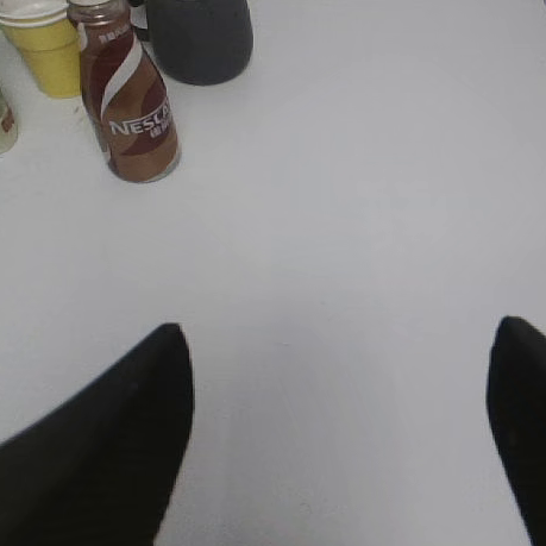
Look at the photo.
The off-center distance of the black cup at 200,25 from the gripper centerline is 109 mm to the left.
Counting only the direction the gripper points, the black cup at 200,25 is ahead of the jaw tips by 412 mm.
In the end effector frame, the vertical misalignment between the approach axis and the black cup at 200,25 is 38 mm up.
